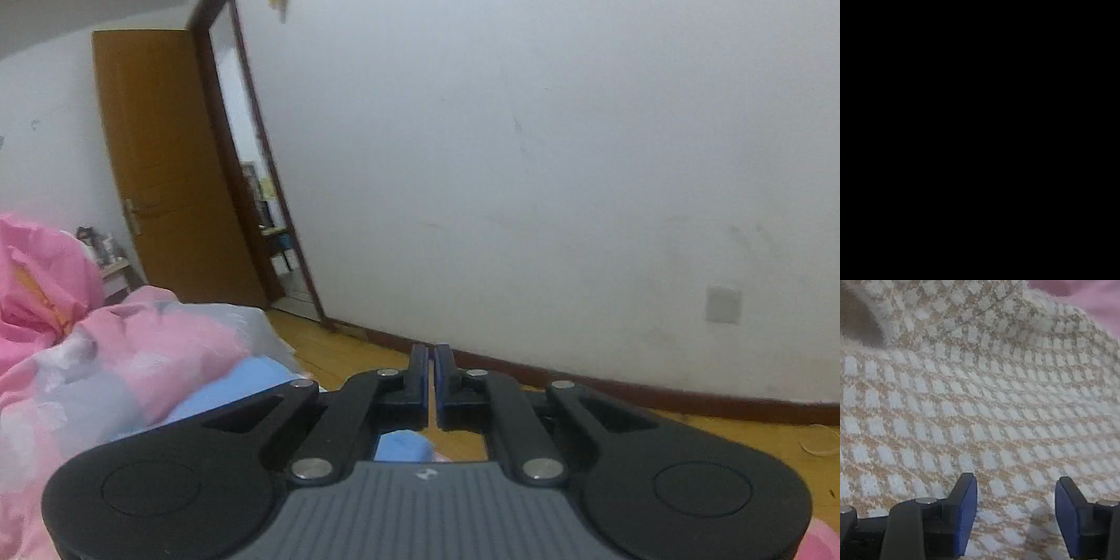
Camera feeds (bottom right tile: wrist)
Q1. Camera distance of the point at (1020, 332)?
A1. It's about 23.7 centimeters away.

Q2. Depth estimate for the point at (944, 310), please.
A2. I'd estimate 20.9 centimeters.

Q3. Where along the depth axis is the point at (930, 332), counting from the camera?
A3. Maybe 20.4 centimeters.

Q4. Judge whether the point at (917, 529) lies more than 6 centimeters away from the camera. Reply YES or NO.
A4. YES

